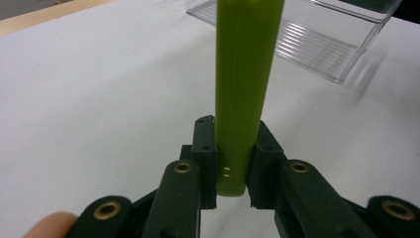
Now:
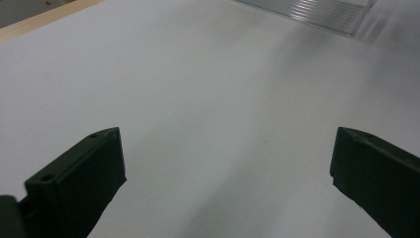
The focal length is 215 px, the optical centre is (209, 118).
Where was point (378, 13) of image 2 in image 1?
[370, 55]
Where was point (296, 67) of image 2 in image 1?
[274, 120]
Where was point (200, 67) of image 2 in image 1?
[160, 112]
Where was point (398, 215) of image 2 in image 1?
on the gripper
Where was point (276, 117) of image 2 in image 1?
hidden
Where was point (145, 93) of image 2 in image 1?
[84, 144]
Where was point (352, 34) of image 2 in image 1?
[341, 80]
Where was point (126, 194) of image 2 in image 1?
out of view
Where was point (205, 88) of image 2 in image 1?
[160, 142]
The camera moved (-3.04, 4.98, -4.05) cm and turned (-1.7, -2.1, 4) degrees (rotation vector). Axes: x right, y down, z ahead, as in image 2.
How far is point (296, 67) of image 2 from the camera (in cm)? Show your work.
Same point in image 1: (274, 120)
Lens distortion: small
With the camera's turn undone = (274, 120) rotated by (1.7, 2.1, -4) degrees = (282, 109)
Parallax in y = 109 - 67 = 42 px
Pixels from centre = 109 - 118 = -9 px
Depth = (focal length * move down - pixels from centre * move ahead) / parallax = (215 * 4.98 - (-9) * (-4.05)) / 42 = (1070.7 - 36.45) / 42 = 1034.25 / 42 = 24.6 cm
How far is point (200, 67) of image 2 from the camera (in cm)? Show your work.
Same point in image 1: (160, 112)
Lens distortion: small
With the camera's turn undone = (160, 112) rotated by (1.7, 2.1, -4) degrees = (168, 109)
Parallax in y = 109 - 67 = 42 px
Pixels from centre = 109 - 118 = -9 px
Depth = (focal length * move down - pixels from centre * move ahead) / parallax = (215 * 4.98 - (-9) * (-4.05)) / 42 = (1070.7 - 36.45) / 42 = 1034.25 / 42 = 24.6 cm
